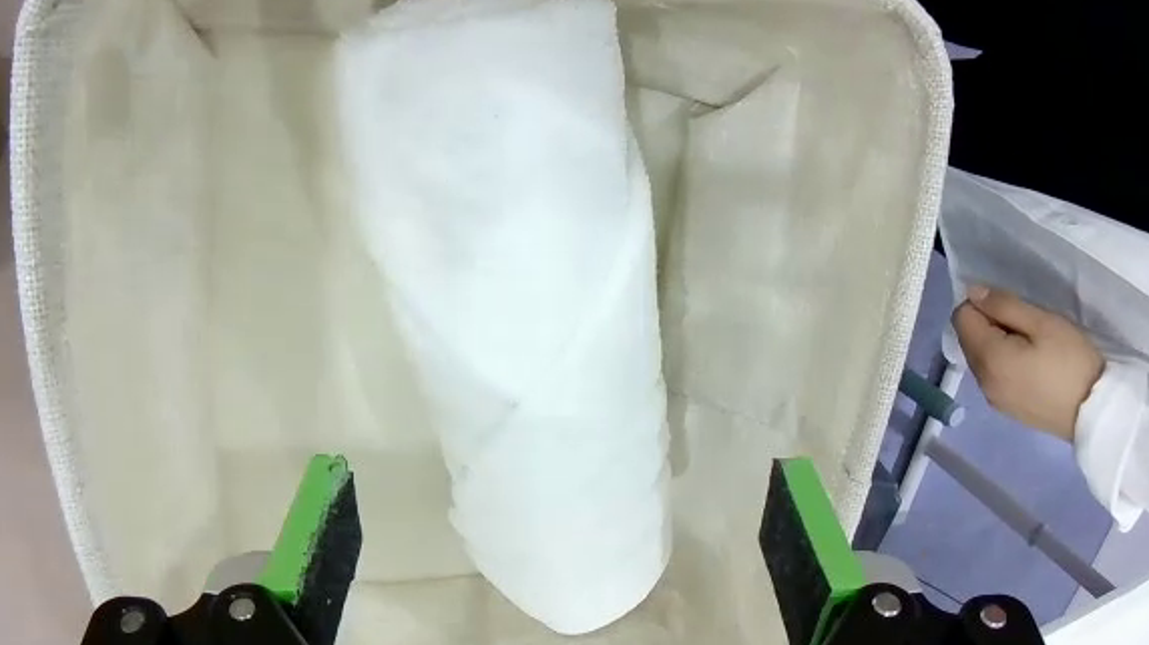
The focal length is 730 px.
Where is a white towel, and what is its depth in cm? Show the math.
Position in the image: (523, 306)
Endpoints: (397, 331), (656, 280)
Apparent size = √((656 - 397)² + (331 - 280)²) = 264 px
Physical size ≈ 7.7 cm
Distance = focal length × physical size / apparent size = 730 × 7.7 / 264 = 21.3 cm
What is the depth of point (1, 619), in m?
0.254
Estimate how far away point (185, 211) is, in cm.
21.0
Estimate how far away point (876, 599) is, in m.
0.094
